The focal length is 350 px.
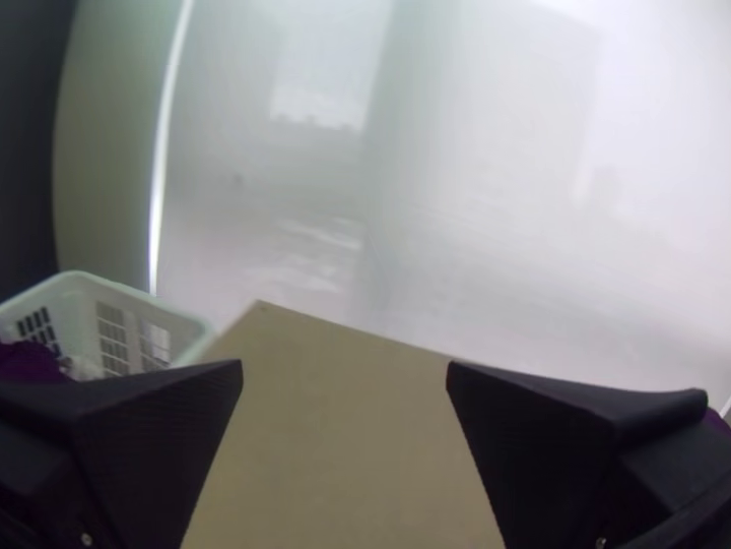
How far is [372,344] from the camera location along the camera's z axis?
0.557 meters

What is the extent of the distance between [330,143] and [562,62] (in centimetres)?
46.5

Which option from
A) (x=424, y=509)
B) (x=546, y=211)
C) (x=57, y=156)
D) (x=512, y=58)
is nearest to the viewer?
(x=424, y=509)

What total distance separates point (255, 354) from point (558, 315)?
1.923 feet

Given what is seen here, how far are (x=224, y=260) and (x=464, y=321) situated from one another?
52.3 centimetres

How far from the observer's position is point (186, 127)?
62.9cm

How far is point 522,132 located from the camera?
0.540 metres

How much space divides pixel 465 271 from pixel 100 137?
0.942 metres

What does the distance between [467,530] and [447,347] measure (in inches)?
17.82

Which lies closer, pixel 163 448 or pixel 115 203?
pixel 163 448

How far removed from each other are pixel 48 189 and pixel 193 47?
71.4cm

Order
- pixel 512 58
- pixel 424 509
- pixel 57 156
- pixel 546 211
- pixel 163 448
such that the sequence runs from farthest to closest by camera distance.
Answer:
pixel 57 156 → pixel 546 211 → pixel 512 58 → pixel 424 509 → pixel 163 448

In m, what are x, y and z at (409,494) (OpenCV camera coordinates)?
(0.049, 0.227, 0.310)

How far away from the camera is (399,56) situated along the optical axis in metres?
0.526

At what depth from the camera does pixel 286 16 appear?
0.520 metres

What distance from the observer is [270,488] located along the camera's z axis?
0.280 m

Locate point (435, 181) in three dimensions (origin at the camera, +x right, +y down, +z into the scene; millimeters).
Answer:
(125, -165, 601)

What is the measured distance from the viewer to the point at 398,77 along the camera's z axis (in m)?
0.542

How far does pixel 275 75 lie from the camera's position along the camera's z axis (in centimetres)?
56.9

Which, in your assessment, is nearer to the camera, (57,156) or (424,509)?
(424,509)

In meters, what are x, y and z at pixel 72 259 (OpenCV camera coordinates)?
(-0.921, -0.053, 0.821)

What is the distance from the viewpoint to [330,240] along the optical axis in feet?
2.198
